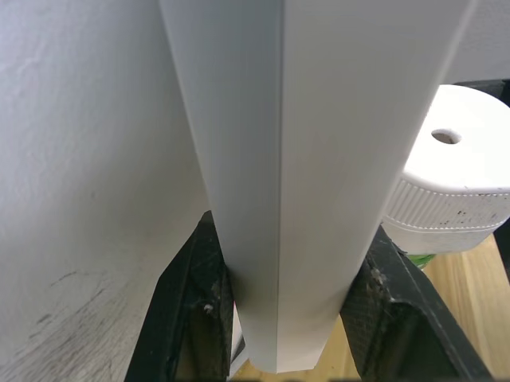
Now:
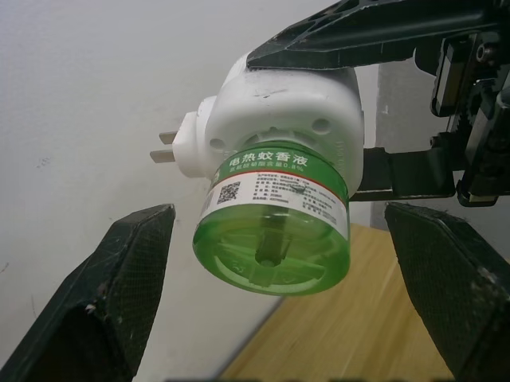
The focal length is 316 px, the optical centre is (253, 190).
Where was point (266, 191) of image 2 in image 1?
out of view
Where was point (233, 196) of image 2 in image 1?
out of view
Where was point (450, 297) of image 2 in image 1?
on the gripper
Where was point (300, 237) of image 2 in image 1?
out of view
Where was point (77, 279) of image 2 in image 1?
on the gripper
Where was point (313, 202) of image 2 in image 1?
out of view
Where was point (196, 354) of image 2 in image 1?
hidden
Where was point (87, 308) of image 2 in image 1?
on the gripper
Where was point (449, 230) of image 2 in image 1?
on the gripper
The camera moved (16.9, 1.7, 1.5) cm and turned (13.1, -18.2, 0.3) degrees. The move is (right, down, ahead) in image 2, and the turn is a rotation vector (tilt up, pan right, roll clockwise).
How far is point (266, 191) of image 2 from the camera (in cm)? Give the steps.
Match in image 1: out of view, so can't triangulate
Estimated depth ≈ 7.8 cm
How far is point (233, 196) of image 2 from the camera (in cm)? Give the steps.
Match in image 1: out of view, so can't triangulate
Estimated depth ≈ 8.0 cm
